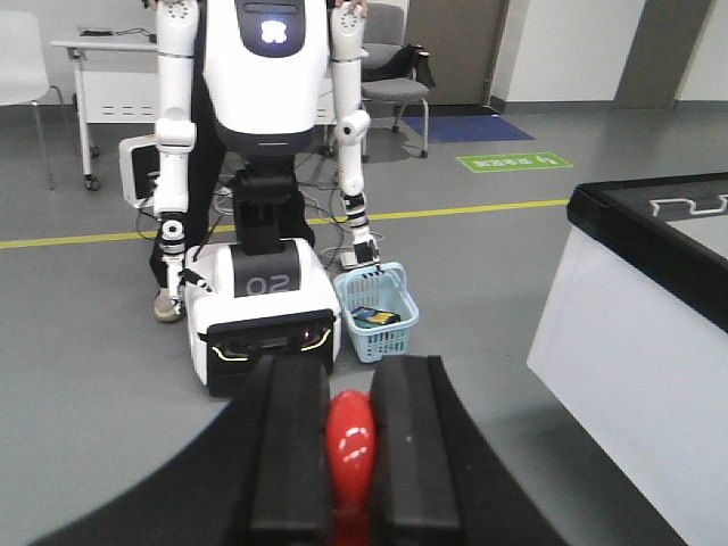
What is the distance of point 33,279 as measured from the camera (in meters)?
2.234

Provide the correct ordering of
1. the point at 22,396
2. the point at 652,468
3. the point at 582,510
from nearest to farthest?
the point at 652,468 < the point at 582,510 < the point at 22,396

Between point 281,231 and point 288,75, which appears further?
point 281,231

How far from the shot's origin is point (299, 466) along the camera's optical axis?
3.51 inches

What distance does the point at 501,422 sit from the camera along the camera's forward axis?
175.7 centimetres

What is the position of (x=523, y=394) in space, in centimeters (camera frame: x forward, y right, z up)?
(187.8, 57.8, -48.2)

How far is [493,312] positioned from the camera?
227.0 centimetres

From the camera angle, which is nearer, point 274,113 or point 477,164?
point 274,113

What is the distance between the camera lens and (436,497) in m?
0.083

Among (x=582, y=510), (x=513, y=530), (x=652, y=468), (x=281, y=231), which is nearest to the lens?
(x=513, y=530)

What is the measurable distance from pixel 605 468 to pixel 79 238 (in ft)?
7.354

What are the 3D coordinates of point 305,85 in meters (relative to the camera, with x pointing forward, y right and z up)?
(1.400, -0.111, 0.409)

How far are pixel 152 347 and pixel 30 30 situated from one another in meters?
2.038

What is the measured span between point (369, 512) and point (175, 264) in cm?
158.3

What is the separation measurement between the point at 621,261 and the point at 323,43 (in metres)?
0.859

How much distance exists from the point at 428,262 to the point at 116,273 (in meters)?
1.337

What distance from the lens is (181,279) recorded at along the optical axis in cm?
161.8

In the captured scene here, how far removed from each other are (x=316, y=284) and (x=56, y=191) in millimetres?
1836

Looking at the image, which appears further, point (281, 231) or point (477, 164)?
point (477, 164)

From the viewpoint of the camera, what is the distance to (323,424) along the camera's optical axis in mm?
101

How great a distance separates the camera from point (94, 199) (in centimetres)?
285.1

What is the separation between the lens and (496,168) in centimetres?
368.2

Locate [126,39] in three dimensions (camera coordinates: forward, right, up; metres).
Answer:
(2.708, -1.069, 1.009)
